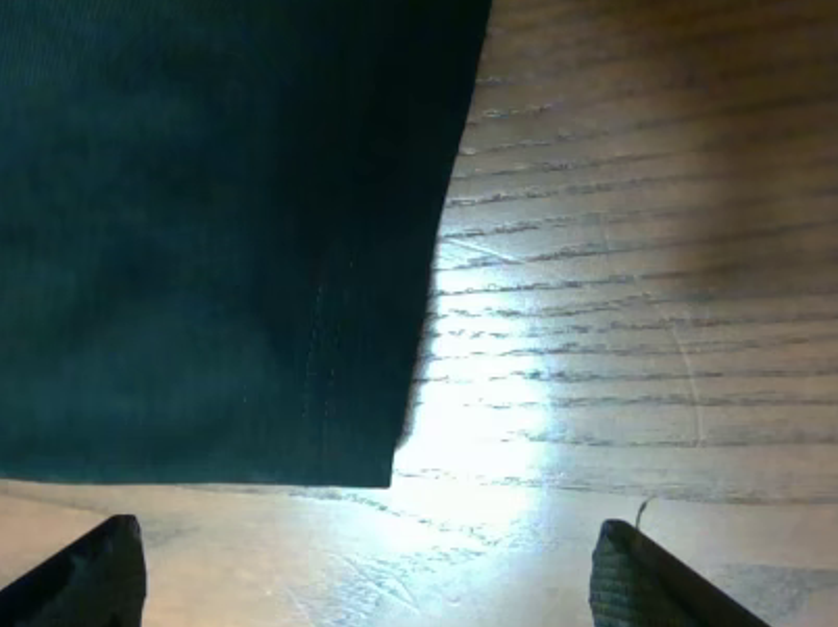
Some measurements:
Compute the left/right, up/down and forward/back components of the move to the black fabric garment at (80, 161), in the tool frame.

6.2 centimeters left, 4.3 centimeters up, 7.4 centimeters forward

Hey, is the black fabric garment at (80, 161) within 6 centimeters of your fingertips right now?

No

